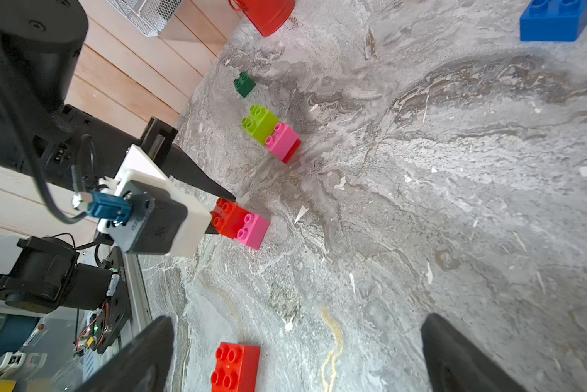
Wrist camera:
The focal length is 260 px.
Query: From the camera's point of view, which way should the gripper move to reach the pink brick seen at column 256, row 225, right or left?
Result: left
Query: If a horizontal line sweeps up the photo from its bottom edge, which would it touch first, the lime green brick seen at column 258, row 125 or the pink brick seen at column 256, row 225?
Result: the pink brick
